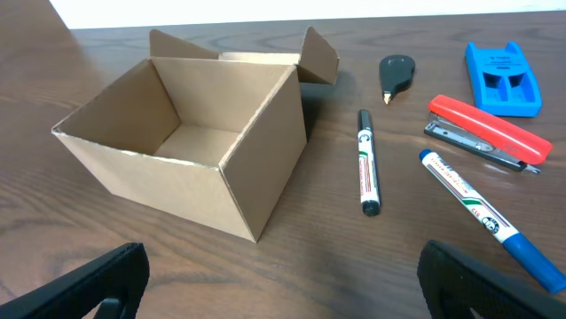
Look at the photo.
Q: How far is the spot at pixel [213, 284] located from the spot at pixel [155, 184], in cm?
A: 9.7 cm.
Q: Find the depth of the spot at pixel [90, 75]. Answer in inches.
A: 23.0 in.
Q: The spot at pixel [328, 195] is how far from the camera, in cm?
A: 27.7 cm.
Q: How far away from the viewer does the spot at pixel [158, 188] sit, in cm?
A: 25.2 cm.
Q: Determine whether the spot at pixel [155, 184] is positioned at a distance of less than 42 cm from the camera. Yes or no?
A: Yes.
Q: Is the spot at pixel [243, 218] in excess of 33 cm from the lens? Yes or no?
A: No.
